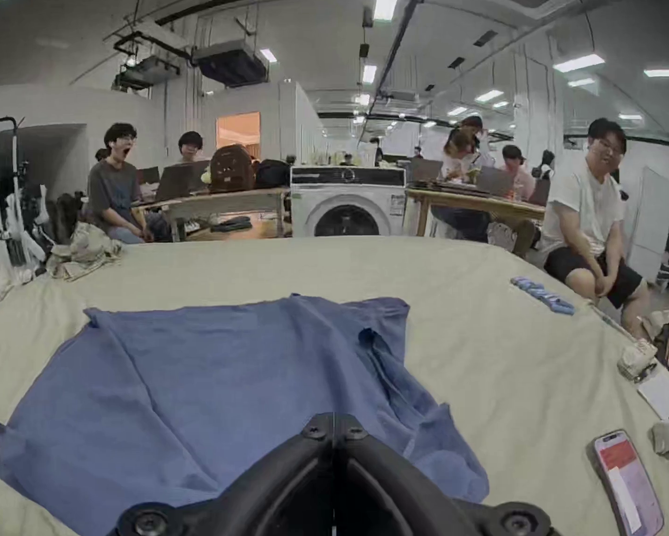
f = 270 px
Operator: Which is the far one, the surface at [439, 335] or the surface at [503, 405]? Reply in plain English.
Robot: Of the two, the surface at [439, 335] and the surface at [503, 405], the farther is the surface at [439, 335].
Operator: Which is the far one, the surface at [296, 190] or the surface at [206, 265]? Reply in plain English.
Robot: Of the two, the surface at [296, 190] and the surface at [206, 265], the farther is the surface at [296, 190].
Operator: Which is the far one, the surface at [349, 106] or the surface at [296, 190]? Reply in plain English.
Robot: Of the two, the surface at [349, 106] and the surface at [296, 190], the farther is the surface at [349, 106].
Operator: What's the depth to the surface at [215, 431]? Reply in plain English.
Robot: The surface at [215, 431] is at a depth of 8.5in.
